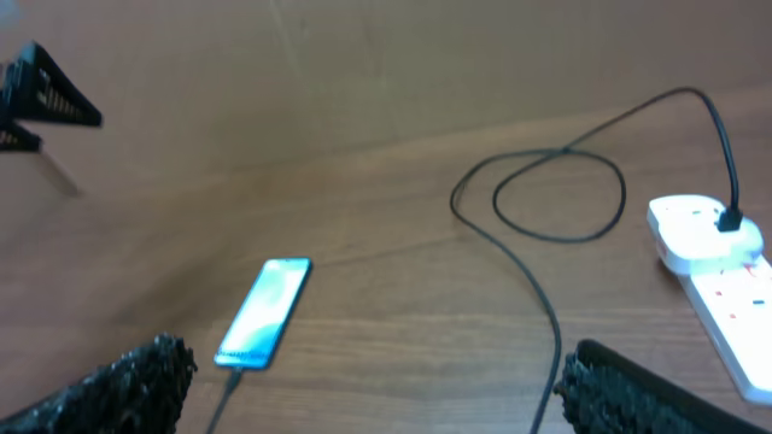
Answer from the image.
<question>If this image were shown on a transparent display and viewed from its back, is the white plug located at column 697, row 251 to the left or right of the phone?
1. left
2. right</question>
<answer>1. left</answer>
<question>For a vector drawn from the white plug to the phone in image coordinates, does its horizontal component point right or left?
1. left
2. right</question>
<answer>1. left</answer>
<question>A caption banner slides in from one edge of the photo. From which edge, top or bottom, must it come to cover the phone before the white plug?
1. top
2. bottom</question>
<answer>2. bottom</answer>
